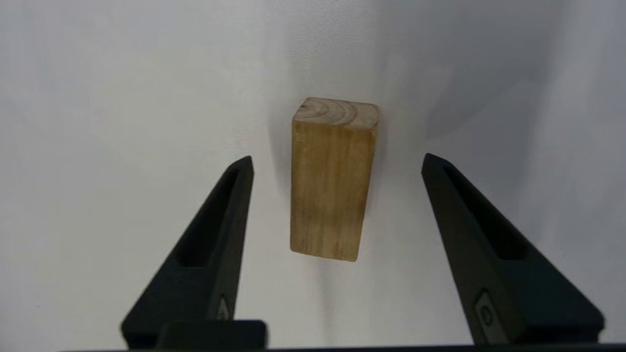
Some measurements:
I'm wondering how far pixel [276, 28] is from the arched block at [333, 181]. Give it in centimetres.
6.3 cm
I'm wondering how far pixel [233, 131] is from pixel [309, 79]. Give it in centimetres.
4.4 cm
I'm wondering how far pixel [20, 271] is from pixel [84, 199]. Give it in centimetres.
12.2 cm
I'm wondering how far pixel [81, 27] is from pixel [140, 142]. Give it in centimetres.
5.4 cm
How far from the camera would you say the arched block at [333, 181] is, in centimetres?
11.0 cm
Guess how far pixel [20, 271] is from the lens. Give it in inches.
9.8 in
